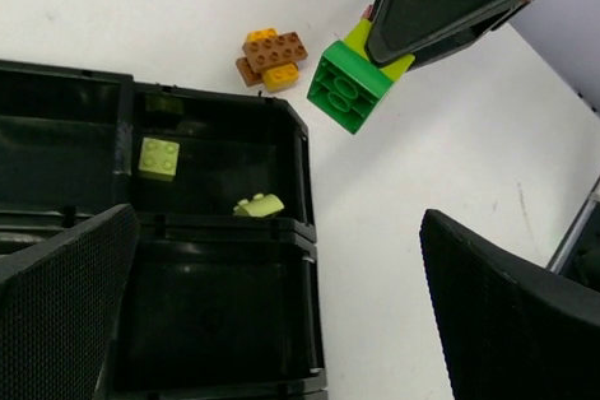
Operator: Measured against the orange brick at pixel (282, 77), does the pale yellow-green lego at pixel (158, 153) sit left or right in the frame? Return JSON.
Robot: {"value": "left"}
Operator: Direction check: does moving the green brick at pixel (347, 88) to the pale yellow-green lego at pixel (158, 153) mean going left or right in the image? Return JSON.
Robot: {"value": "left"}
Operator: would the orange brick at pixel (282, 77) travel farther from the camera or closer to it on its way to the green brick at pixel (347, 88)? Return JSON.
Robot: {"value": "closer"}
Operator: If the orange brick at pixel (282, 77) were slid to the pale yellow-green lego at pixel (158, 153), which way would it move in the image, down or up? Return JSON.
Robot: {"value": "down"}
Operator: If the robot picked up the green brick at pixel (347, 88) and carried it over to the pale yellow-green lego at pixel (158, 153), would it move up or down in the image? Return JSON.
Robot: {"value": "down"}
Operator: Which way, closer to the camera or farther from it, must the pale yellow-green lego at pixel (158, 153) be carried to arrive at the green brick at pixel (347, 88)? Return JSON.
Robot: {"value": "closer"}
